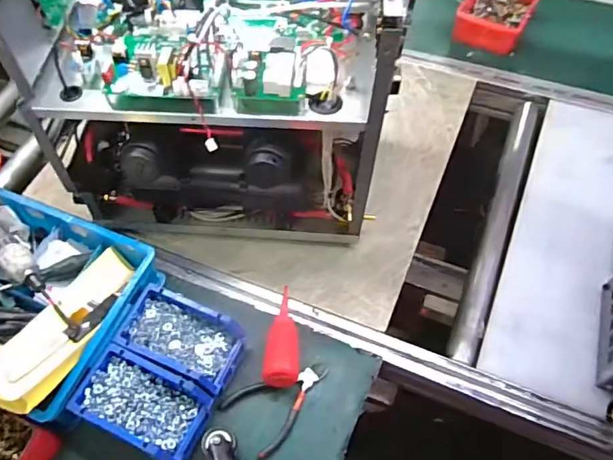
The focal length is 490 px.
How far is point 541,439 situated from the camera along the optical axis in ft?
2.306

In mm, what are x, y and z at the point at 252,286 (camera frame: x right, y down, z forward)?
(-90, 94, 799)

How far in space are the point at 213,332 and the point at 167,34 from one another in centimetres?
41.4

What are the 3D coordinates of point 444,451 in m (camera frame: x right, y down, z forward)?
(0.375, 0.610, 1.338)

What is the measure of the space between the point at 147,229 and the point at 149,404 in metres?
0.326

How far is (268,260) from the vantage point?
2.730 feet

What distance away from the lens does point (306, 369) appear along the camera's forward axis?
0.690 m

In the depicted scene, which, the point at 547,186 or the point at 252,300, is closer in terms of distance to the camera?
the point at 252,300

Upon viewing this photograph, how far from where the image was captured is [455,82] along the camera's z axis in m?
1.075

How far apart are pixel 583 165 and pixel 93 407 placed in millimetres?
920

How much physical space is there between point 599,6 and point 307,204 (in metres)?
0.832

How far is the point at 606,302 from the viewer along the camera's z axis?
2.610 ft

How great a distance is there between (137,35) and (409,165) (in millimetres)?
514

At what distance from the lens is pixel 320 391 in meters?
0.679

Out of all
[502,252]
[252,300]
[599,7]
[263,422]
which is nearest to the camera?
[263,422]

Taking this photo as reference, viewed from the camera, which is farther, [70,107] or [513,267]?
[513,267]

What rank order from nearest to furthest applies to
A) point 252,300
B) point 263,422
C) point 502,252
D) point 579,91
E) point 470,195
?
point 263,422, point 252,300, point 502,252, point 579,91, point 470,195

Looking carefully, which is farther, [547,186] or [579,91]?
[579,91]

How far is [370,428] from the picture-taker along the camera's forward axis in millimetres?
1419

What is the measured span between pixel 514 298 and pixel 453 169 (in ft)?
4.087

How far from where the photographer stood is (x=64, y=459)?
1.952ft

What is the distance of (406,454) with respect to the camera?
138.0 centimetres

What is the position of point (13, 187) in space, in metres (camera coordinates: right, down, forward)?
(-0.596, -0.087, 0.965)
